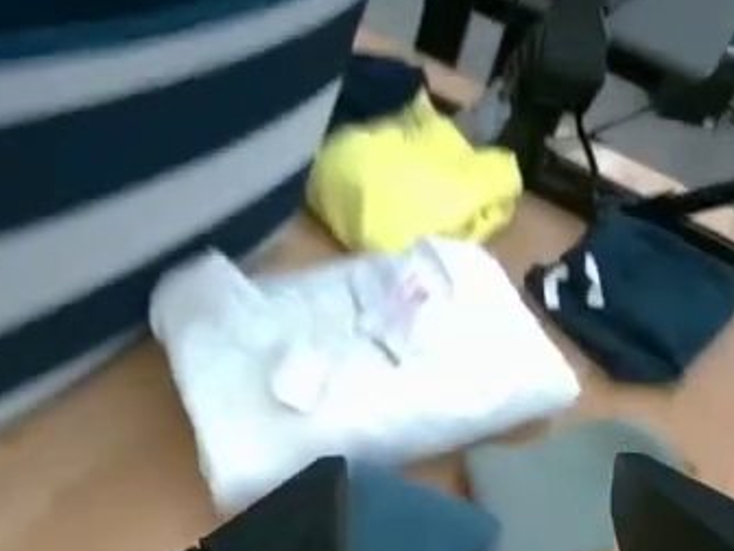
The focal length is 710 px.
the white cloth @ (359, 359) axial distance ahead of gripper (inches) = 13
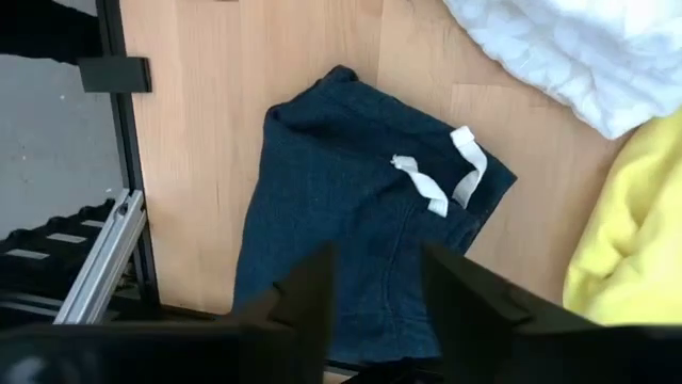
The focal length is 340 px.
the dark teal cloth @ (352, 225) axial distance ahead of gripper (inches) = 4
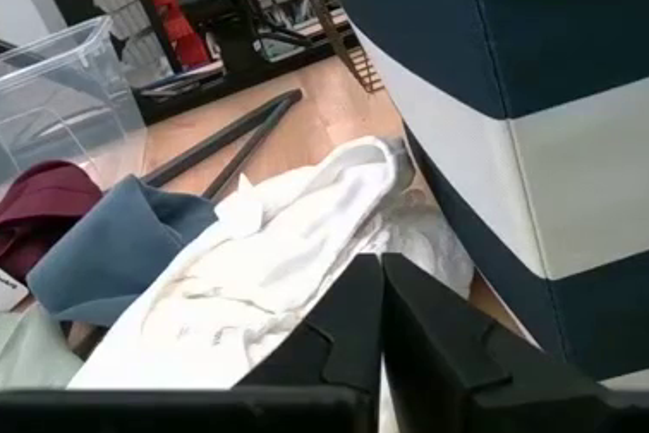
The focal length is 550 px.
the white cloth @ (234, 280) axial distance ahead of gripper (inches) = 7
